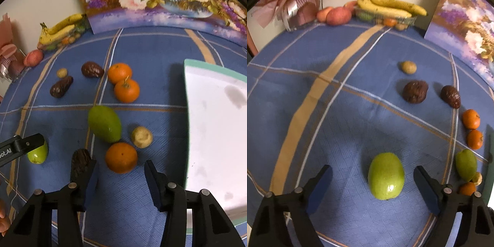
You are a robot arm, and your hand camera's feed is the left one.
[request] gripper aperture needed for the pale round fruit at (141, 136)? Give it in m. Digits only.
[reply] 0.025
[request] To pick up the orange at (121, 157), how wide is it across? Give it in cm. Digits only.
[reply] 3.5
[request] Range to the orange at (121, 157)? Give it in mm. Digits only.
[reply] 120
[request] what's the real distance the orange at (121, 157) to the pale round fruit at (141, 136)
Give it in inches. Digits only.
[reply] 1.2
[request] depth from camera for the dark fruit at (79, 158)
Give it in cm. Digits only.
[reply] 13.7
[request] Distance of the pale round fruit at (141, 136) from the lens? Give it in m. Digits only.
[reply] 0.127
